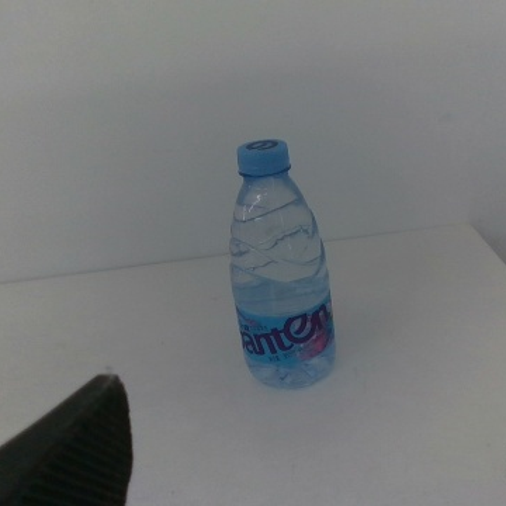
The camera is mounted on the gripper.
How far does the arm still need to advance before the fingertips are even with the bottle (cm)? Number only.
26.7
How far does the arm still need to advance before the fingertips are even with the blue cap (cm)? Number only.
27.2
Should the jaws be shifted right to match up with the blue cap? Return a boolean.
False
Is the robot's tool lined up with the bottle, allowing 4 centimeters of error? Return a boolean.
False
